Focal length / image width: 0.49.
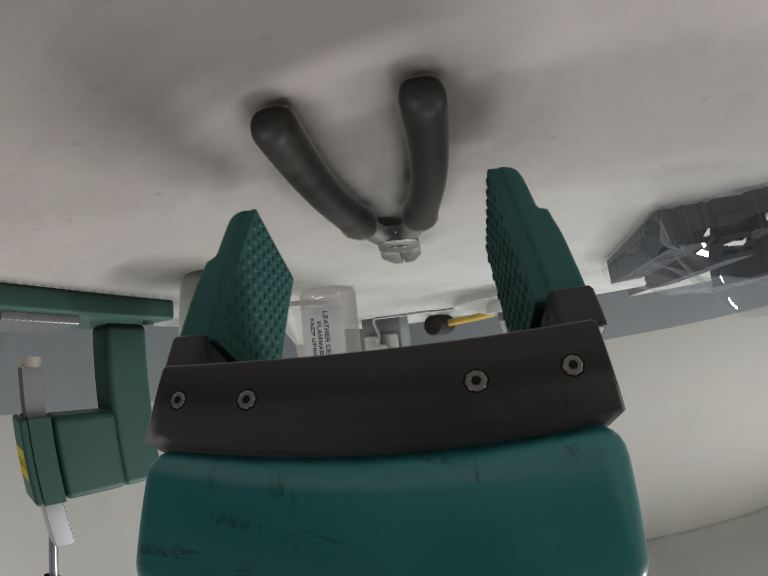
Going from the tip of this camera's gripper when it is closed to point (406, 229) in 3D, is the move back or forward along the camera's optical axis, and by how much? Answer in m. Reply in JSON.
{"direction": "forward", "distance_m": 0.058}

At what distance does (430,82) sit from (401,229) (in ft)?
0.37

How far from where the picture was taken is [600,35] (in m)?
0.07

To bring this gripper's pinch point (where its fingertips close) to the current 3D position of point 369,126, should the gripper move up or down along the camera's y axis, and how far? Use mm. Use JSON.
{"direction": "up", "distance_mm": 30}

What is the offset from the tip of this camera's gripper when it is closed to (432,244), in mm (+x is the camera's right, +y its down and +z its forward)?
(37, -11, 137)

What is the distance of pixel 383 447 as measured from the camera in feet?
0.19

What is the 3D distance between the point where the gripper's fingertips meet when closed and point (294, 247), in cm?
11.9

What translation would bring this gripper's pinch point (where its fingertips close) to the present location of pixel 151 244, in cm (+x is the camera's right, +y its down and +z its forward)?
(-13.1, -0.4, 5.6)

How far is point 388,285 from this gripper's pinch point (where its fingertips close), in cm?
30.1

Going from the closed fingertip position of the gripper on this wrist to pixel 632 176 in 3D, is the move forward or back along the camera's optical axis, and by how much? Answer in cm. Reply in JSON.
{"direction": "forward", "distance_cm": 3.1}

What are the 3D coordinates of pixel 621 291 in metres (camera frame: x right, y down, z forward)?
(1.720, 0.025, 2.349)

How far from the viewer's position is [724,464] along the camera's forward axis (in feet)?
5.93

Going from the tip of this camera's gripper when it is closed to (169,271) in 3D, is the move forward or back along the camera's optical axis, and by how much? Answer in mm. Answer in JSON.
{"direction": "forward", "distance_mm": 119}

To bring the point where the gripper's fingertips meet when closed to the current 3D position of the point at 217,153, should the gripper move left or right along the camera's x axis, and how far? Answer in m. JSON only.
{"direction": "left", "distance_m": 0.054}

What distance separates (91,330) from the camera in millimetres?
1270

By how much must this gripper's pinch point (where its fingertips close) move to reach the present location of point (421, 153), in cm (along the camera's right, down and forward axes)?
(1.3, -1.9, -2.3)

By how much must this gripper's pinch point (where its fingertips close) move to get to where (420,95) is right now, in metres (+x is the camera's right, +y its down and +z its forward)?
(0.011, -0.026, -0.047)

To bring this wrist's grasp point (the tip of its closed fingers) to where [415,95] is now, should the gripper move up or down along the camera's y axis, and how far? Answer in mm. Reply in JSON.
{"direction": "up", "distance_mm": 26}
